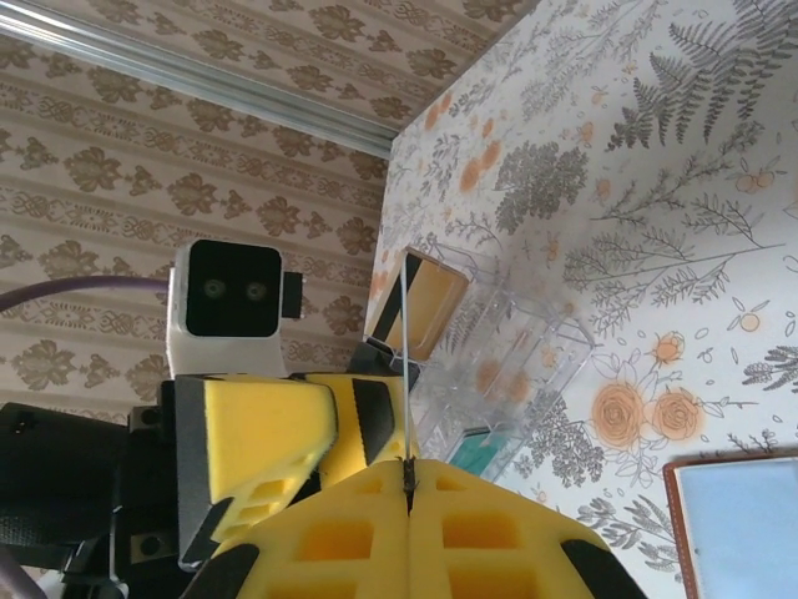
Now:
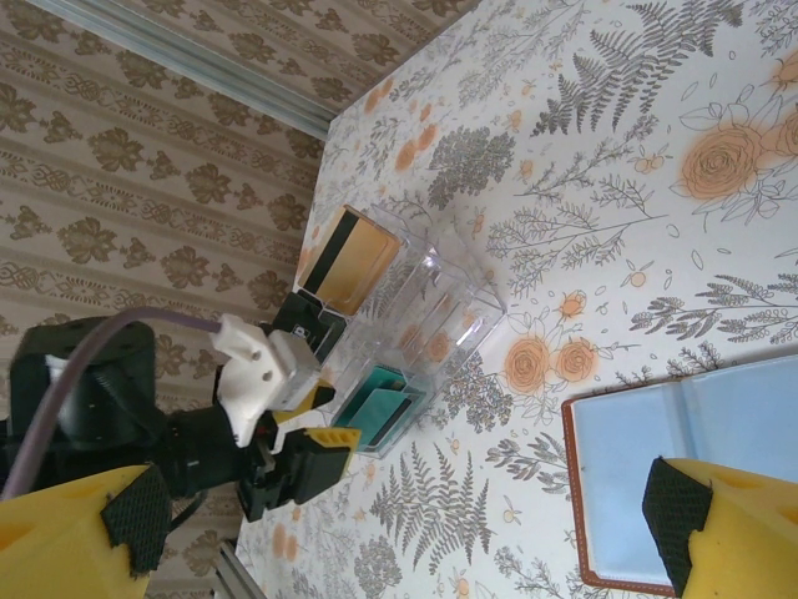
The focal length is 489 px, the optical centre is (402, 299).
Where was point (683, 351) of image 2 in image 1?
out of view
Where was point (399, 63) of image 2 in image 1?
[457, 74]
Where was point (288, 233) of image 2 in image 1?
[359, 257]
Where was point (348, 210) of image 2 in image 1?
[410, 252]
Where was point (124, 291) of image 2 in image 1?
hidden
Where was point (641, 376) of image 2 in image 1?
[762, 442]
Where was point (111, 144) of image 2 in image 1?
[188, 189]
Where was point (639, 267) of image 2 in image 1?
[749, 308]
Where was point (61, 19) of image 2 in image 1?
[138, 79]
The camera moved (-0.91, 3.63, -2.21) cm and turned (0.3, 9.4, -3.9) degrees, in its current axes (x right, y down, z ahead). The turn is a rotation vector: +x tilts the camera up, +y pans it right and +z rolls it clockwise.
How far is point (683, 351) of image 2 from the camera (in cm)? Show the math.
Same point in image 1: out of view, so can't triangulate
Depth by eye ≈ 26.3 cm
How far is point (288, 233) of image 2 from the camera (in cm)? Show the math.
Same point in image 1: (359, 257)
Lens distortion: small
With the camera's turn undone = (359, 257) rotated by (-0.3, -9.4, 3.9) degrees = (279, 253)
Disparity in y = 253 − 233 = 20 px
Pixels from centre = 253 − 299 = -46 px
Depth = (focal length × move down − pixels from centre × move ahead) ÷ disparity = (489 × 3.63 − (-46) × (-2.21)) ÷ 20 = (1775.07 − 101.66) ÷ 20 = 1673.41 ÷ 20 = 83.7 cm
